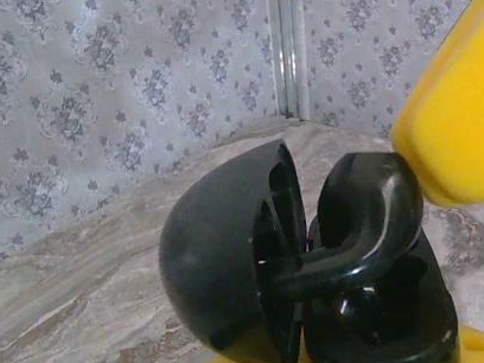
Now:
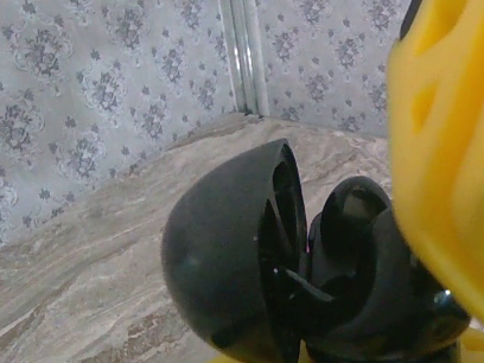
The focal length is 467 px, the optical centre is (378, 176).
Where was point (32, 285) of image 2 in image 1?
[77, 272]
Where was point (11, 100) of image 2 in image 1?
[68, 92]
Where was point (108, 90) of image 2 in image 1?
[158, 87]
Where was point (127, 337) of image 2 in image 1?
[164, 331]
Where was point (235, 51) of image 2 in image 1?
[280, 55]
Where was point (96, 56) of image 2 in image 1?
[149, 53]
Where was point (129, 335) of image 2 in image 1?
[167, 328]
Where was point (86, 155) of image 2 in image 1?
[133, 150]
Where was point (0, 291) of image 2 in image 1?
[47, 276]
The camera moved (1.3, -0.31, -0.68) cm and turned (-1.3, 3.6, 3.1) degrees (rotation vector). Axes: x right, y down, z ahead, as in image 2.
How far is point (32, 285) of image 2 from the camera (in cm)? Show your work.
Match in image 1: (77, 272)
Lens distortion: too large to triangulate
Estimated depth ≈ 42.3 cm
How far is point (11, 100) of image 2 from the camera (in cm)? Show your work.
Match in image 1: (68, 92)
Lens distortion: too large to triangulate
Estimated depth ≈ 48.0 cm
